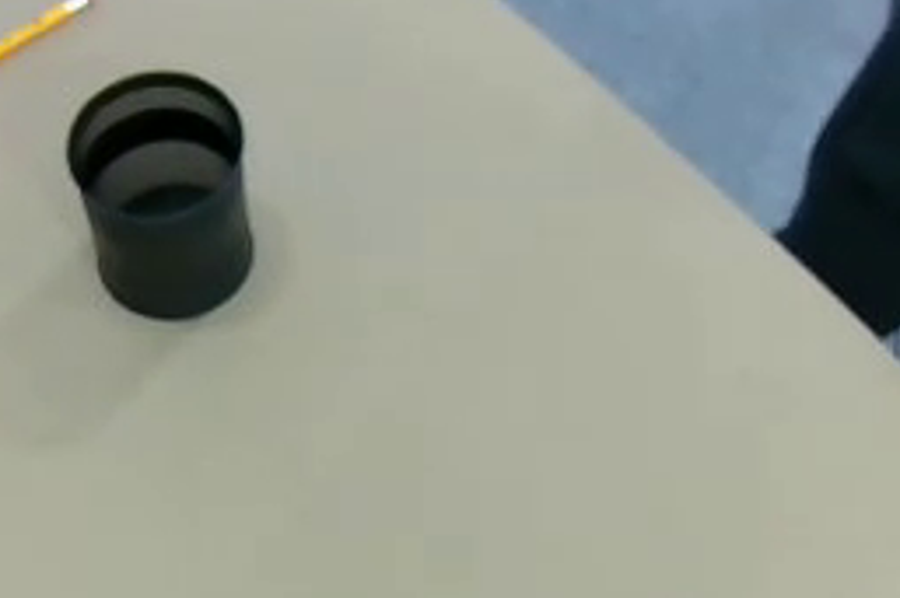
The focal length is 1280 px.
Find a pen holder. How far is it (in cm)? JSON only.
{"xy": [159, 134], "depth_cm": 60.7}
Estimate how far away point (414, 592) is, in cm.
58.9
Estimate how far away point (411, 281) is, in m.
0.65
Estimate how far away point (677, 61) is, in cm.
185.5
